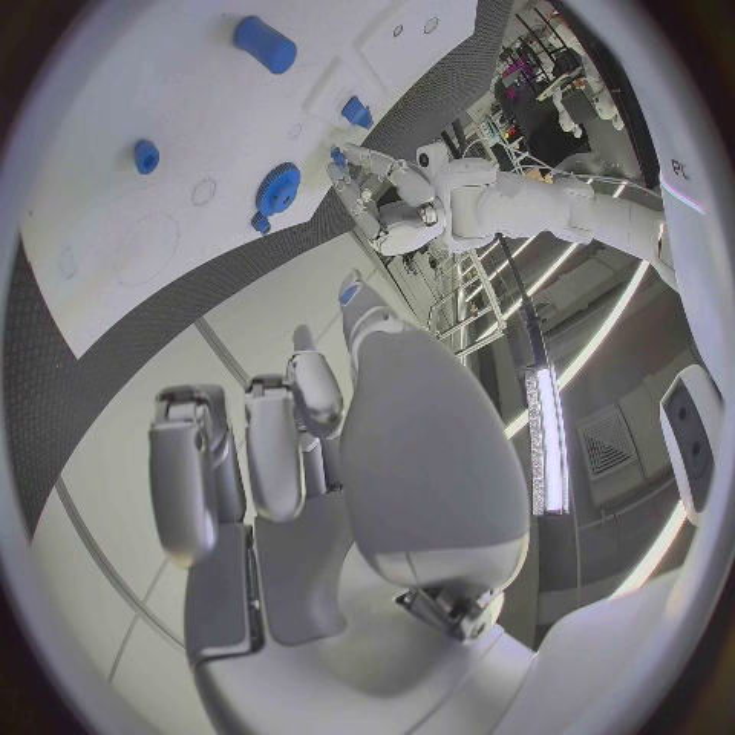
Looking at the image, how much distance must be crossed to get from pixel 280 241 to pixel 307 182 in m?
0.12

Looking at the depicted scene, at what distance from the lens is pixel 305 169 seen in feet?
0.72

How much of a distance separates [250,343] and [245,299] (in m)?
0.21

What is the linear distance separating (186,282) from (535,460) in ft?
2.64

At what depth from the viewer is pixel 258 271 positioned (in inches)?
14.34

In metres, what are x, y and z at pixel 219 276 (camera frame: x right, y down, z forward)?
(-0.208, -0.107, 0.253)

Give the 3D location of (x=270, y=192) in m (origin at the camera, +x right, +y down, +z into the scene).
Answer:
(-0.101, -0.156, 0.186)

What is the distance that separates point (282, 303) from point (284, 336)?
0.15 metres

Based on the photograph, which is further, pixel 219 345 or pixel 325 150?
pixel 219 345

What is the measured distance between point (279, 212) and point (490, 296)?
1.24 meters

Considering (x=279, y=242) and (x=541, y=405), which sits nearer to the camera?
(x=279, y=242)

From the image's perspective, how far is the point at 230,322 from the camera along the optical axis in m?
0.97

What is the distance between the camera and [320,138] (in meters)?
0.19

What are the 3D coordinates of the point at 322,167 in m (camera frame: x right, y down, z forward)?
(-0.056, -0.234, 0.246)

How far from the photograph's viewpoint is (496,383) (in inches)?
83.56

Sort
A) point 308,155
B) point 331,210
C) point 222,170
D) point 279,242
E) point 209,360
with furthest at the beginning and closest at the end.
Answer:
point 209,360, point 331,210, point 279,242, point 308,155, point 222,170

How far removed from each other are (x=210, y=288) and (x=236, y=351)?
845mm

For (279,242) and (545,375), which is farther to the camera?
(545,375)

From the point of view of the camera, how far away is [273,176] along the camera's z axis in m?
0.18

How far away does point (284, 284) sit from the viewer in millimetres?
1147

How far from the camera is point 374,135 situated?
0.27 m

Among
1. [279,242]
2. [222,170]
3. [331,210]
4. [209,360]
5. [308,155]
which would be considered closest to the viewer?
[222,170]

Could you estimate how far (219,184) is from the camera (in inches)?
5.34
